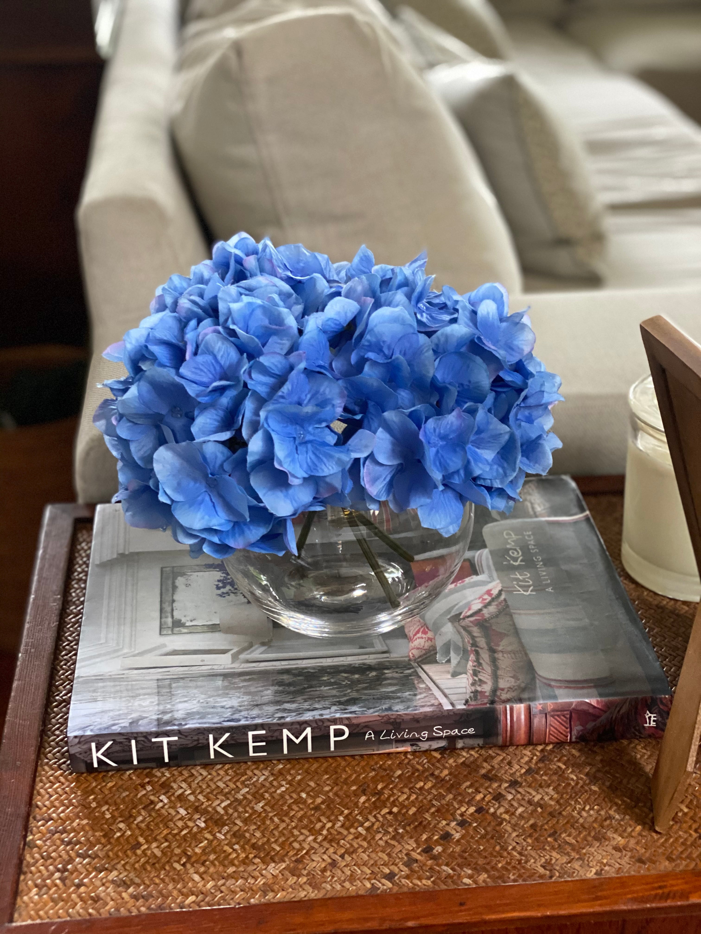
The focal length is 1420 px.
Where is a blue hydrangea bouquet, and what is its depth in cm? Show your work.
Position in the image: (322, 398)
Opposite edges: (97, 409), (557, 387)
Size in pixels = √((557 − 97)² + (409 − 387)²) = 461 px
True size ≈ 21.2 cm
Distance = focal length × true size ÷ size in pixels = 1420 × 21.2 ÷ 461 = 65.3 cm
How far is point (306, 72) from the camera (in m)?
1.020
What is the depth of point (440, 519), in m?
0.660
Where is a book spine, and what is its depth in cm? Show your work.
Position in the image: (372, 733)
Opposite edges: (68, 752), (666, 714)
Size in pixels = √((666 − 68)² + (752 − 714)²) = 599 px
True size ≈ 30.6 cm
Distance = focal length × true size ÷ size in pixels = 1420 × 30.6 ÷ 599 = 72.5 cm
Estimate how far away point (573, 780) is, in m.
0.720
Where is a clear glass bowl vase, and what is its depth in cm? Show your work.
Position in the image: (353, 571)
Opposite edges: (241, 589), (465, 552)
Size in pixels = √((465 − 241)² + (589 − 552)²) = 227 px
True size ≈ 11.5 cm
Distance = focal length × true size ÷ size in pixels = 1420 × 11.5 ÷ 227 = 71.9 cm
